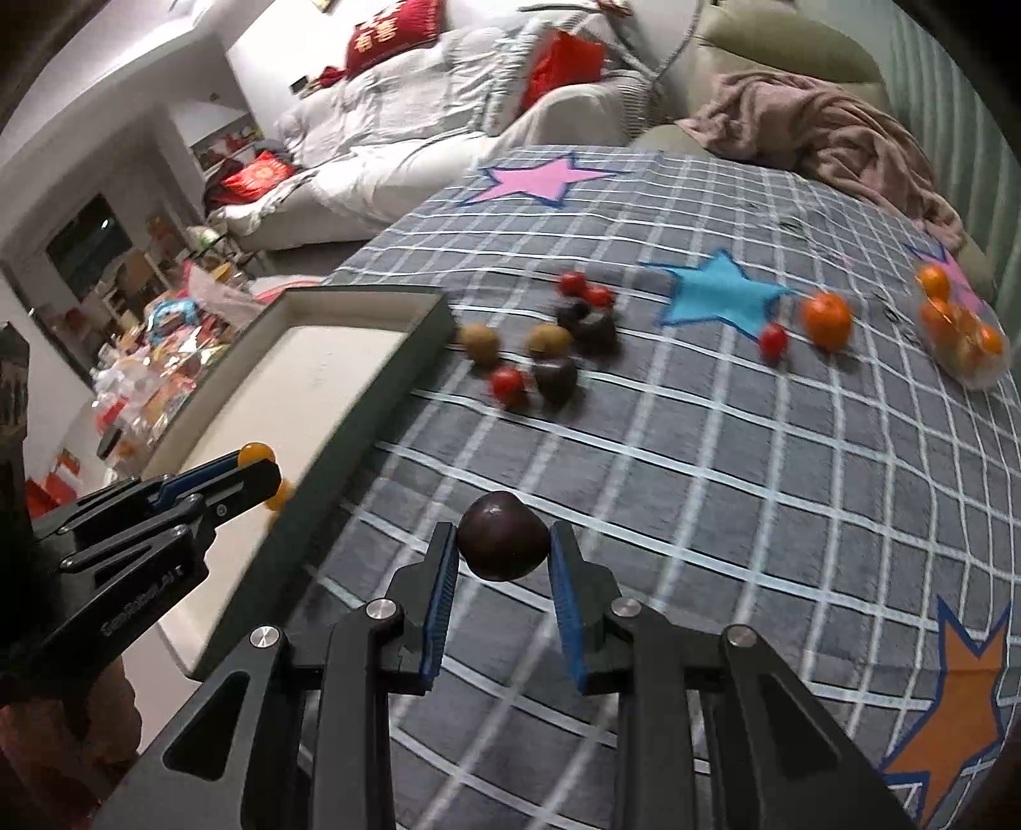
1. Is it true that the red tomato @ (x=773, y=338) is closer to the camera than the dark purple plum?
No
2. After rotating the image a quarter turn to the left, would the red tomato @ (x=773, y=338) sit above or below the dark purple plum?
Above
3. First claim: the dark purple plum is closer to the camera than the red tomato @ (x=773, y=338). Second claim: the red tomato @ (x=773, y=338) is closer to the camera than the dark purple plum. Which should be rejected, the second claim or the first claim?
The second claim
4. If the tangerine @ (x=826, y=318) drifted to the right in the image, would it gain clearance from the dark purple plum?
Yes
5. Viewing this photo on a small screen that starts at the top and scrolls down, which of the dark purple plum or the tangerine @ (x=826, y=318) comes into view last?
The dark purple plum
